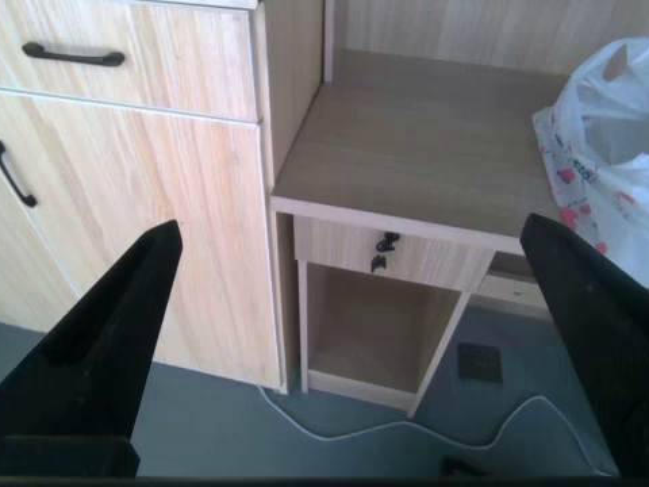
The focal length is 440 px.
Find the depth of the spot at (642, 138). 26.0 in
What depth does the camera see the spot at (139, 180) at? 24.4 in
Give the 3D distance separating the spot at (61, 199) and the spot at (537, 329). 45.1 in
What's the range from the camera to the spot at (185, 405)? 41.8 in
